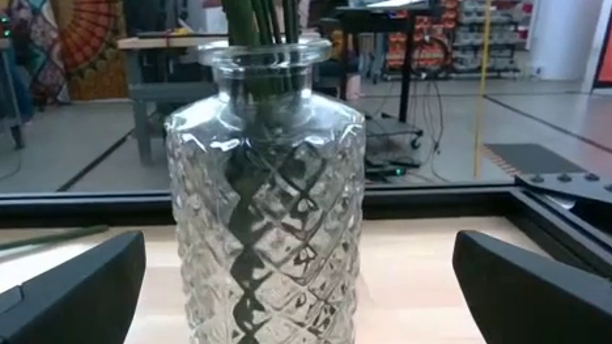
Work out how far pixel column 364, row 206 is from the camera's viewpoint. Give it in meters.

0.307 meters.

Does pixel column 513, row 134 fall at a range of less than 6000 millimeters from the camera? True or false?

True.

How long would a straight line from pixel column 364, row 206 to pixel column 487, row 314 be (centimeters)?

21.1 centimeters.

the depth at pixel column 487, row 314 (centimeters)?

9.7 centimeters.

